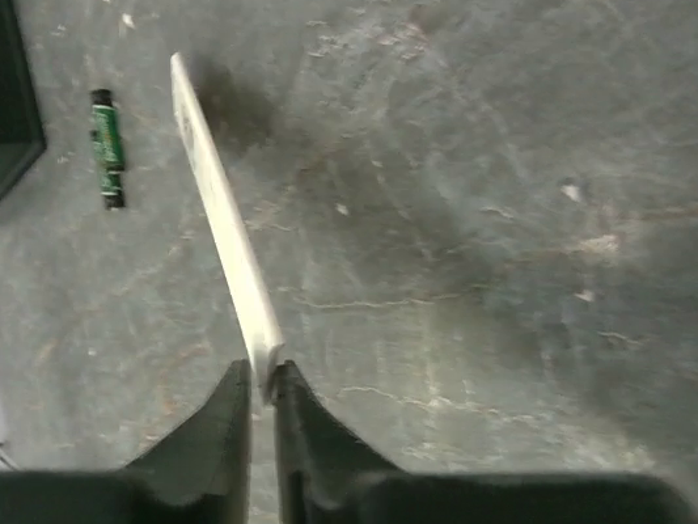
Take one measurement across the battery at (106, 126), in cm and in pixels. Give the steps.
Physical size ≈ 4.2 cm
Edge pixels: (100, 89), (115, 170)
Size in pixels = √((115 − 100)² + (170 − 89)²) = 82 px
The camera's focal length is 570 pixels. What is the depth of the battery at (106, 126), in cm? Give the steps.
Depth = focal length × physical size / size in pixels = 570 × 4.2 / 82 = 29.2 cm
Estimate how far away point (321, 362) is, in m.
0.21
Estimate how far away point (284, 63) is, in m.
0.19
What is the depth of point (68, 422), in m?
0.48
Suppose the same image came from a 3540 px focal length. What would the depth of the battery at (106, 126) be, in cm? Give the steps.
Depth = focal length × physical size / size in pixels = 3540 × 4.2 / 82 = 181.3 cm
